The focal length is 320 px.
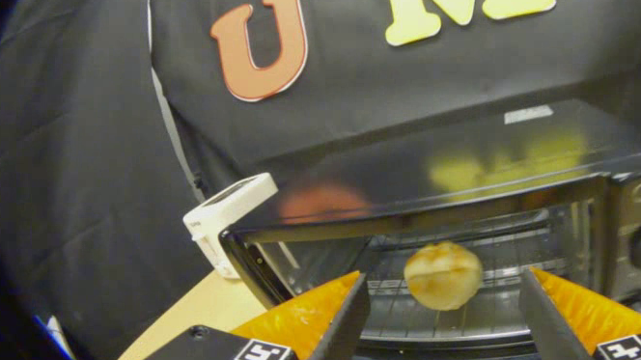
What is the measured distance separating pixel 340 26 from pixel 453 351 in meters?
0.675

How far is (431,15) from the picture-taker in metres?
0.503

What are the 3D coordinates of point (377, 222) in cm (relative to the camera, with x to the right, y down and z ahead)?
(3.0, 2.6, 16.5)

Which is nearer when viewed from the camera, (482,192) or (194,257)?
(482,192)

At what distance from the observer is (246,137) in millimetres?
798

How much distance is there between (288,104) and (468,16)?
454 mm

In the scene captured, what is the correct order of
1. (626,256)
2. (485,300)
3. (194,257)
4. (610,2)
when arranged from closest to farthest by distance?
(626,256) < (485,300) < (610,2) < (194,257)

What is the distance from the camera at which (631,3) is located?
0.262m

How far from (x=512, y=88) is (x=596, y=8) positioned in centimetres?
27.2

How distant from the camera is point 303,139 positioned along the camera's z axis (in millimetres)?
721

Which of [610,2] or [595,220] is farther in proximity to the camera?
[610,2]

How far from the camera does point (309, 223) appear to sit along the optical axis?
19.1 centimetres

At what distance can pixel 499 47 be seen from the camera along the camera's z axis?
0.455m

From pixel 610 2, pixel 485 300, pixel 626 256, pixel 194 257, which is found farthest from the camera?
pixel 194 257

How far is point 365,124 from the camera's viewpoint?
0.635 m

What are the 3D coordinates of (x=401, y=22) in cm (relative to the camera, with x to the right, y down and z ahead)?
(14.0, -36.0, 53.9)

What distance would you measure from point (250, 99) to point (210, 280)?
480 millimetres

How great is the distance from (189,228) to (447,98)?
56.5 centimetres

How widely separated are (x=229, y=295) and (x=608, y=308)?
55.1cm

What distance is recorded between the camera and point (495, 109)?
1.621ft

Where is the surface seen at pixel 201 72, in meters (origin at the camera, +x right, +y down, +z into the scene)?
(-0.365, -0.317, 0.791)

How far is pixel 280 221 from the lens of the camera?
212 mm

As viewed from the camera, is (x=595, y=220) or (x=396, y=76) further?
(x=396, y=76)
